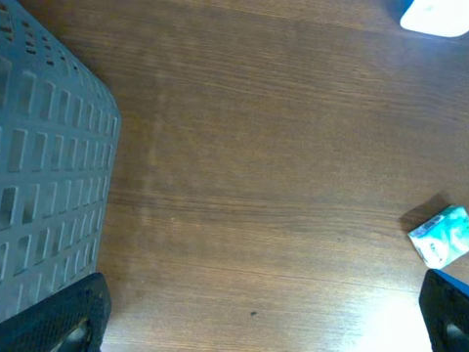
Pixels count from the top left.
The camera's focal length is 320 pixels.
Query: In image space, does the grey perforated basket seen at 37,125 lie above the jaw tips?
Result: Yes.
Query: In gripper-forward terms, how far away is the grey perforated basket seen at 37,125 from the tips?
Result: Around 13.7cm.
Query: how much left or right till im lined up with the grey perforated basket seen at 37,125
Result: Left: 15.7cm.
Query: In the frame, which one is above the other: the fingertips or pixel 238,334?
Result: The fingertips.
